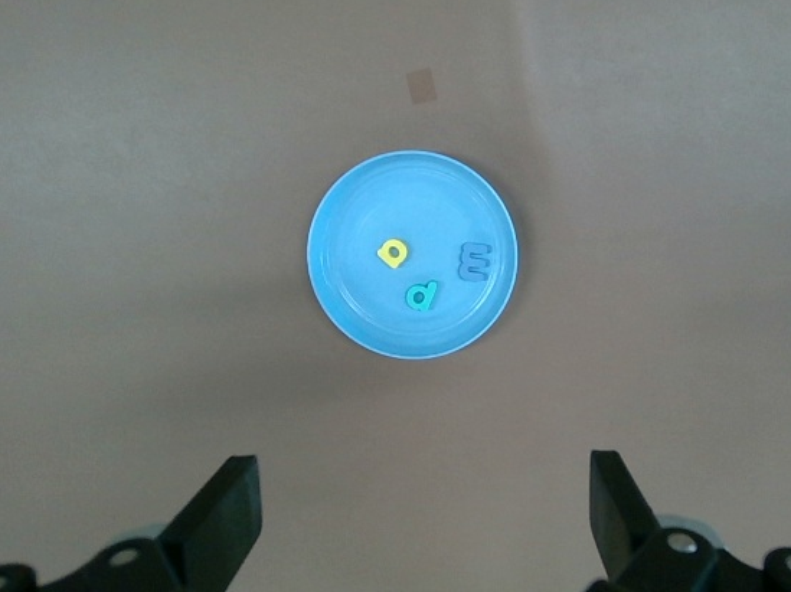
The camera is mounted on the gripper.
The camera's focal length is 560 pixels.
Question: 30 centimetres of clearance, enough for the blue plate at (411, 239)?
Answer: yes

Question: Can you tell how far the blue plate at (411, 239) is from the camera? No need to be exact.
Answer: approximately 54 centimetres

